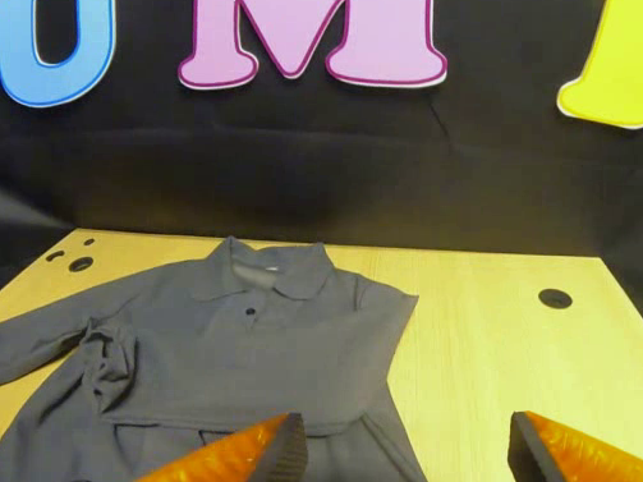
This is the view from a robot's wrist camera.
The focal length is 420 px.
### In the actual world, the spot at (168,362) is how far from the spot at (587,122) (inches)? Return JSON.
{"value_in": 26.9}

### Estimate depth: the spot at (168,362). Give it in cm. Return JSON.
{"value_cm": 46.8}

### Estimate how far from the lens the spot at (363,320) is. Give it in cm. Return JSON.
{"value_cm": 54.1}

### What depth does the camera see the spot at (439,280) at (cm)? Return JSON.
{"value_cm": 63.0}

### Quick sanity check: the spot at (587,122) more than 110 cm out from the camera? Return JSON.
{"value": false}

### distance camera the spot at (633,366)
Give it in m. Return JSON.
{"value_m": 0.401}

